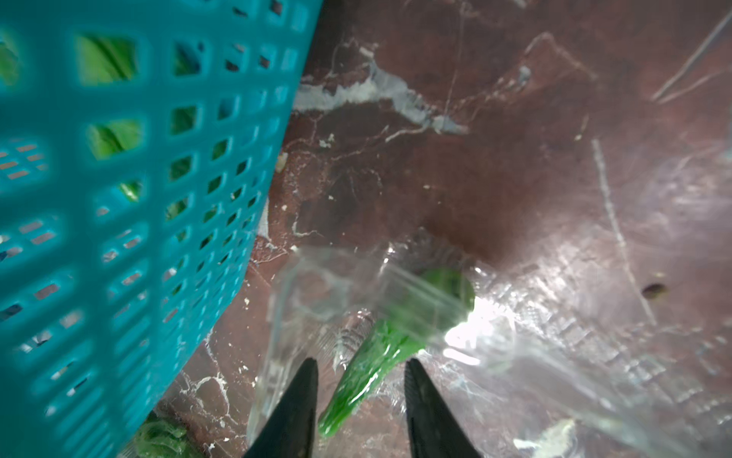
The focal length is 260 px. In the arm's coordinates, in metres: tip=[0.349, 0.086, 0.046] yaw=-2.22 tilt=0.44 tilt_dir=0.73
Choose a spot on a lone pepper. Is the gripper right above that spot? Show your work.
Lone pepper: at (368, 377)
Going straight down, the gripper lands at: (379, 335)
Gap right in the image ≈ -0.003 m
Gap up in the image ≈ -0.020 m
Image right, in the arm's axes = (cos(yaw), sin(yaw)) = (cos(-2.22), sin(-2.22)) = (-0.605, -0.797)
Image up, in the arm's axes = (-sin(yaw), cos(yaw)) = (0.797, -0.605)
Move = gap right * image right + gap up * image up = -0.003 * (-0.605, -0.797) + (-0.020) * (0.797, -0.605) = (-0.014, 0.014) m
Target = tip + move = (0.349, 0.086) + (-0.014, 0.014) = (0.335, 0.100) m
Length of the move = sqrt((-0.014)^2 + 0.014^2) = 0.01980 m
Lined up (within 0.02 m)? 0.01980 < 0.02, so yes
